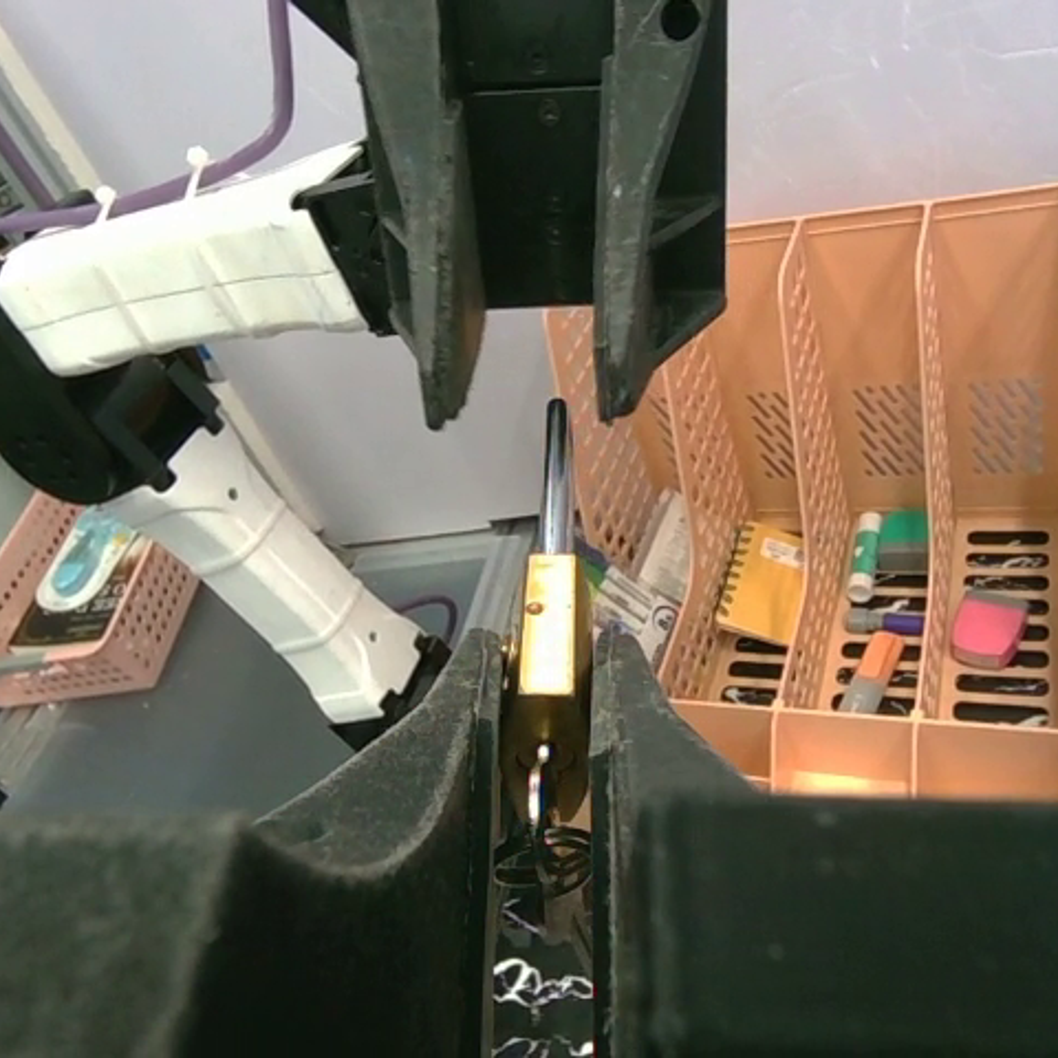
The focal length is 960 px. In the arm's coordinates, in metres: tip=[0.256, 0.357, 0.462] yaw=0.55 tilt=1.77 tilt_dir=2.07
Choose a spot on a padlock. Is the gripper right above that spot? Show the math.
Padlock: pixel (552, 631)
Spot straight below the gripper: (557, 651)
Gap right in the image ≈ 0.004 m
Gap up in the image ≈ -0.012 m, ignoring height (the point only appears above the landing spot because of the viewpoint)
Image right, in the arm's axes = (cos(yaw), sin(yaw)) = (cos(0.55), sin(0.55)) = (0.853, 0.523)
Image up, in the arm's axes = (-sin(yaw), cos(yaw)) = (-0.523, 0.853)
Move = gap right × image right + gap up × image up = 0.004 × (0.853, 0.523) + (-0.012) × (-0.523, 0.853) = (0.010, -0.008) m
New position = tip + move = (0.256, 0.357) + (0.010, -0.008) = (0.266, 0.349) m
Distance to move = √(0.010² + (-0.008)²) = 0.013 m
Lined up (within 0.02 m)? 0.013 < 0.02, so yes
